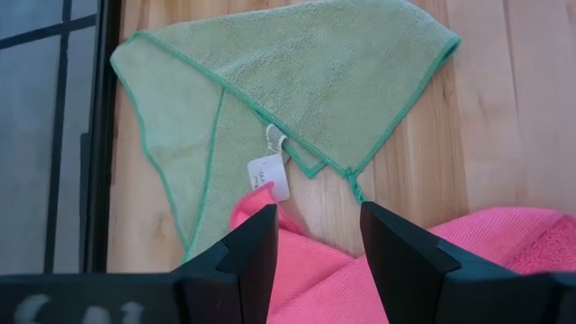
Do you know how far the fingertips are from the white tag @ (266, 171)?
18.9 centimeters.
From what the wrist cam shows, up or down to be dead-on the pink towel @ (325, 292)?
Down.
Where is the pink towel left-right relative to the gripper fingers, and how far?
Right by 2.1 centimeters.
How much further along its pointing direction must the tool tip go to reach the level of the pink towel?
11.4 centimeters.
